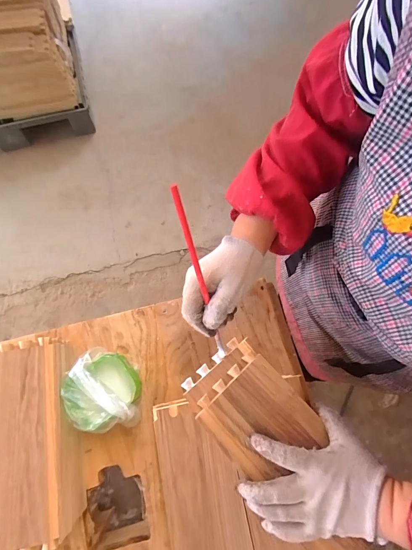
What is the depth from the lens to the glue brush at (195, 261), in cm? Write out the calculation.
Edge pixels: (173, 183), (223, 357)
Actual span across the view ≈ 20.5 cm
Apparent span = sqrt((223 - 173)^2 + (357 - 183)^2) = 181 px
Focal length ≈ 300 px
Distance = focal length * actual span / apparent span = 300 * 20.5 / 181 = 34.0 cm
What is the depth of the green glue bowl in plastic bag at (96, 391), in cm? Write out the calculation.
Edge pixels: (97, 348), (97, 433)
Actual span across the view ≈ 12.4 cm
Apparent span = 433 - 348 = 85 px
Distance = focal length * actual span / apparent span = 300 * 12.4 / 85 = 43.8 cm
